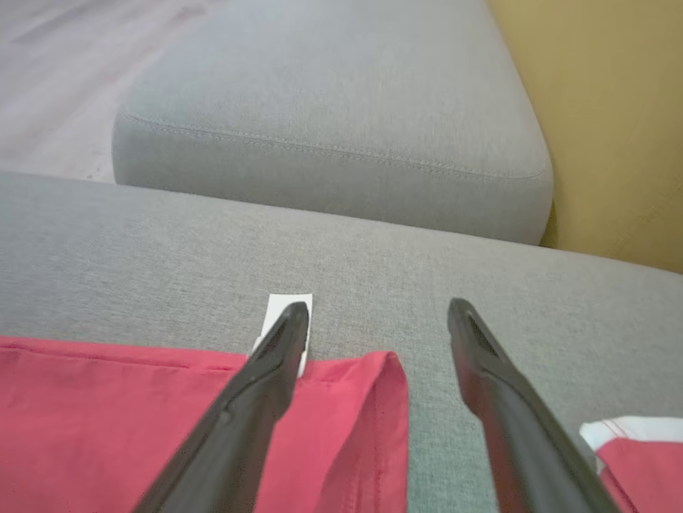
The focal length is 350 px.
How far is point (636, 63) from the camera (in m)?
0.371
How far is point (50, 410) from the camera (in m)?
0.146
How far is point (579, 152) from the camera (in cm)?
45.3
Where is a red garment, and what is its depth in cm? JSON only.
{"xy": [56, 420], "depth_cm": 14.4}
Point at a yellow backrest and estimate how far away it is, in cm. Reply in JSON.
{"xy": [676, 84], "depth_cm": 31.9}
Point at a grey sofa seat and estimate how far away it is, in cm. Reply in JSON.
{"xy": [336, 105], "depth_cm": 40.4}
